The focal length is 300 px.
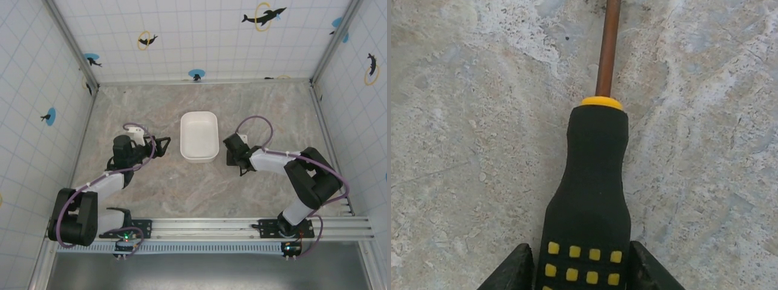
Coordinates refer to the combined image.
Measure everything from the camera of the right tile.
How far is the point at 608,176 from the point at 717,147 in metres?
0.043

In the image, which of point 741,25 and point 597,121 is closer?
point 597,121

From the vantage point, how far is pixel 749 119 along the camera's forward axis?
0.103 meters

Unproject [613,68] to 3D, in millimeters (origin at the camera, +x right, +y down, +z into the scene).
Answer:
(10, -27, 106)

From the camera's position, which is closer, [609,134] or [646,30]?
[609,134]

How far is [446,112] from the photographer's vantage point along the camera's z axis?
104 mm

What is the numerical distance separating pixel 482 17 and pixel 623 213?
8.7 cm

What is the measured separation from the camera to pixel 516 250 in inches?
3.33

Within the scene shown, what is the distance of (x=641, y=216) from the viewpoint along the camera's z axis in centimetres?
9.9

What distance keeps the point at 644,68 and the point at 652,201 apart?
0.047 m

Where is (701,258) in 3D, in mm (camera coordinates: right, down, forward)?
(39, 37, 97)

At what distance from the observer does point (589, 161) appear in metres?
0.084

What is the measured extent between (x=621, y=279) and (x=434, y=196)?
0.069 m

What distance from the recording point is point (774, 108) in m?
0.103

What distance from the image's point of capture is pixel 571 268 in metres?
0.073

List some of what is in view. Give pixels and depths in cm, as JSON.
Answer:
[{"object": "screwdriver", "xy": [594, 181], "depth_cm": 8.3}]

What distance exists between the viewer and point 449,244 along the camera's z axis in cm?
9.9
